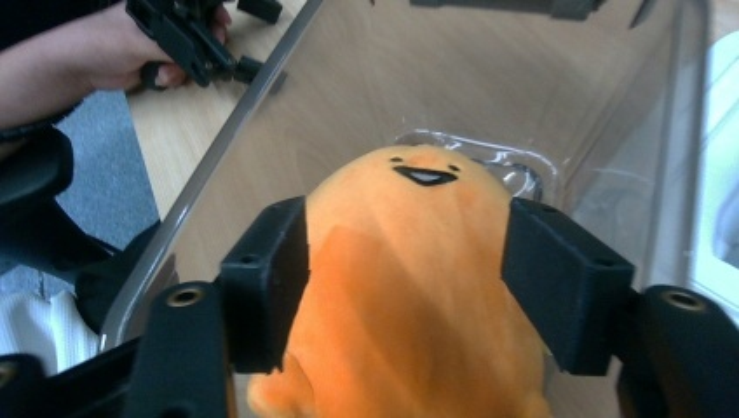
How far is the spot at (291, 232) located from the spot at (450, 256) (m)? 0.068
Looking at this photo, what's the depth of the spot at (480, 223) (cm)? 14.5
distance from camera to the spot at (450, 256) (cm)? 13.7
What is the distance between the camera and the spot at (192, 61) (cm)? 29.1
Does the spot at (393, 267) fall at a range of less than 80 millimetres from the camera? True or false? false
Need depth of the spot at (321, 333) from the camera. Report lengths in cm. 12.9
